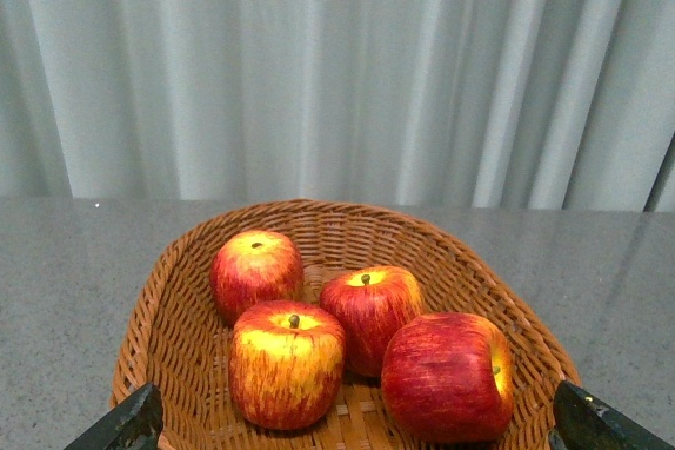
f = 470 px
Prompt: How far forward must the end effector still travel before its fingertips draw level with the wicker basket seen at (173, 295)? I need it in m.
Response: That'd be 0.205 m.

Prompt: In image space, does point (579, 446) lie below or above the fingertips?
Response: Point (579, 446) appears below the fingertips in the image.

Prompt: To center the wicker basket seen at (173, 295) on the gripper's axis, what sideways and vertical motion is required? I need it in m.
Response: Aligning the claw with the wicker basket seen at (173, 295) in the tool frame takes 0.103 m left and 0.098 m down.

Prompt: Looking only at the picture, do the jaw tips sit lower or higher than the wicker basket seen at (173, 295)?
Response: The jaw tips are lower in the picture.

